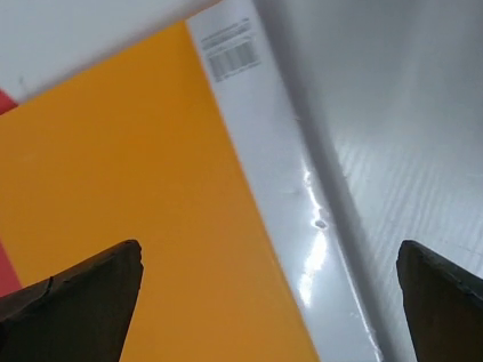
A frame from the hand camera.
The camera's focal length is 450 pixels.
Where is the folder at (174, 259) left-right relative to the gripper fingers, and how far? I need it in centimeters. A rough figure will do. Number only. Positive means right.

-6

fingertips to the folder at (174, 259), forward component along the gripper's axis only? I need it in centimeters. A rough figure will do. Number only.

6

